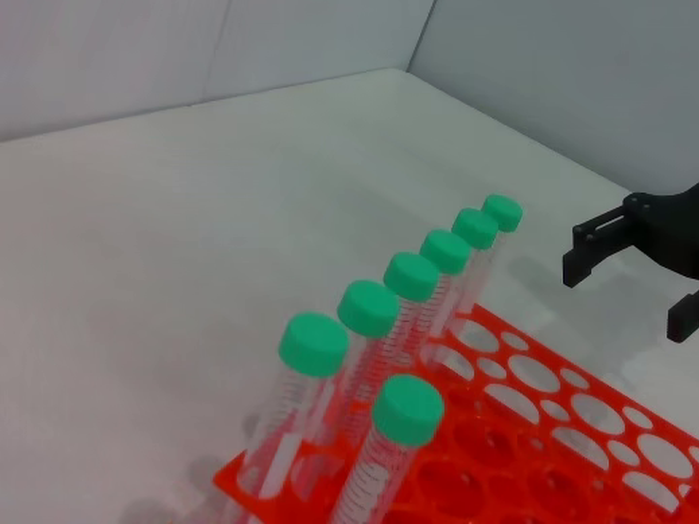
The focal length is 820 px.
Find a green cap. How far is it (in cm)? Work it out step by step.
Position in the image: (408, 406)
Opposite edges: (378, 396), (438, 426)
Apparent size = √((438 - 378)² + (426 - 396)²) = 67 px
Real size ≈ 2.0 cm
Depth = focal length × real size / apparent size = 820 × 2.0 / 67 = 24.5 cm
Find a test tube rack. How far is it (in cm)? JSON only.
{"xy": [540, 443], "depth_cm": 37.7}
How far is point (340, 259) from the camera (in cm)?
55.5
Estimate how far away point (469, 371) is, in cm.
42.0
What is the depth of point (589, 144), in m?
0.972
